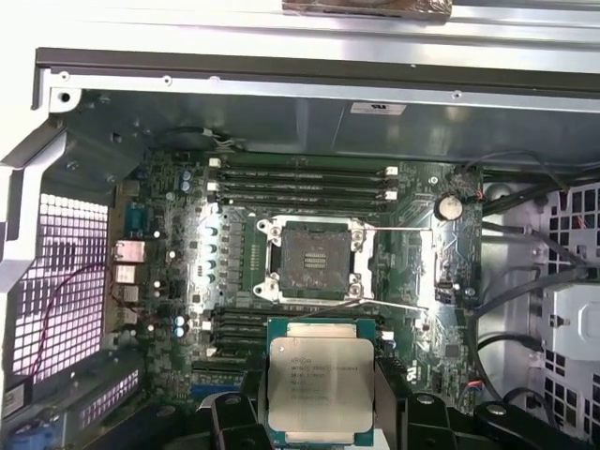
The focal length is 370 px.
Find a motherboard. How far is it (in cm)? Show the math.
Position in the image: (238, 239)
Endpoints: (115, 275), (479, 284)
Size in pixels = √((479 - 115)² + (284 - 275)²) = 364 px
Physical size ≈ 30.4 cm
Depth = focal length · physical size / size in pixels = 370 · 30.4 / 364 = 30.9 cm
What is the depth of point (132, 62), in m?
0.175
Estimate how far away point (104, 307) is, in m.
0.287
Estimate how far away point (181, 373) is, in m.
0.319
